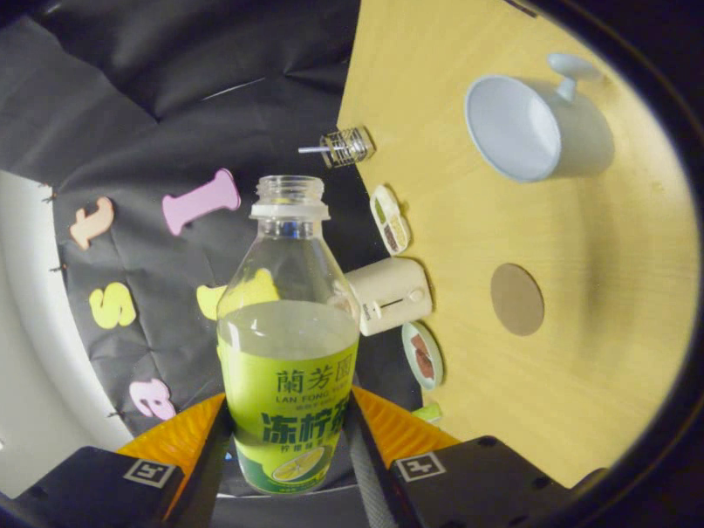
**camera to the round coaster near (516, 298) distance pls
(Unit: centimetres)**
roughly 34.9 cm

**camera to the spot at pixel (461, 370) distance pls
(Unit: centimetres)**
roughly 60.2 cm

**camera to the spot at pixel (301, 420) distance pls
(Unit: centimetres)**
roughly 10.2 cm

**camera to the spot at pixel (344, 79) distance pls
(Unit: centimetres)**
roughly 77.1 cm

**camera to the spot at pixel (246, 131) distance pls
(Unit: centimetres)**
roughly 76.1 cm

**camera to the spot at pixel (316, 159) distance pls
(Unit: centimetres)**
roughly 79.0 cm

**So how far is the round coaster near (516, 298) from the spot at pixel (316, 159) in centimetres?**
roughly 69.0 cm

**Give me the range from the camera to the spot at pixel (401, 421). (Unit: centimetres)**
roughly 10.5 cm

